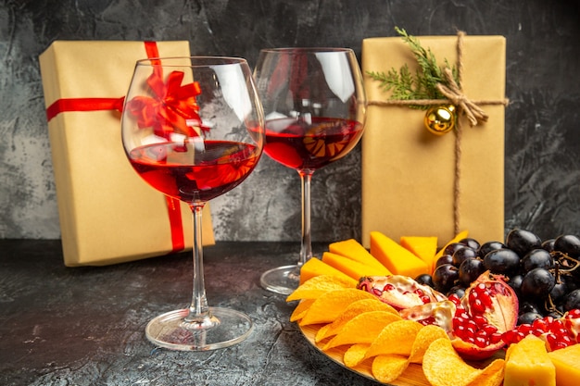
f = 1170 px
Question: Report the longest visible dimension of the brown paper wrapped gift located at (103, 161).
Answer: about 20.2 centimeters

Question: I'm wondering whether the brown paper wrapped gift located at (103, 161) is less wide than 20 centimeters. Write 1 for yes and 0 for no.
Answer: 1

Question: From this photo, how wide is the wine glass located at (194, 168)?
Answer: about 8.9 centimeters

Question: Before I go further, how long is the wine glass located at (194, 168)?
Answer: about 21.4 centimeters

